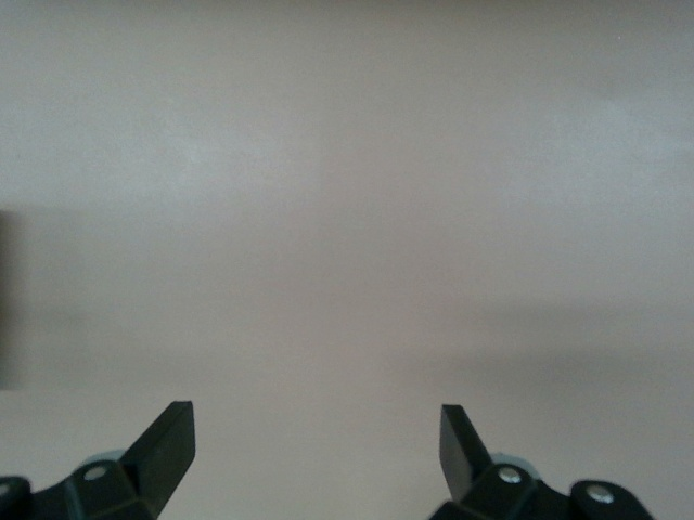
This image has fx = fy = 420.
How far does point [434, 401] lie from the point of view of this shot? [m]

Somewhere near 0.564 m.

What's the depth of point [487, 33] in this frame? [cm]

51.2 cm from the camera.

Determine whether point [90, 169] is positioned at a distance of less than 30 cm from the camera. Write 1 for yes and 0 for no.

0

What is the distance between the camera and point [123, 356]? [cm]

The depth is 57.5 cm.

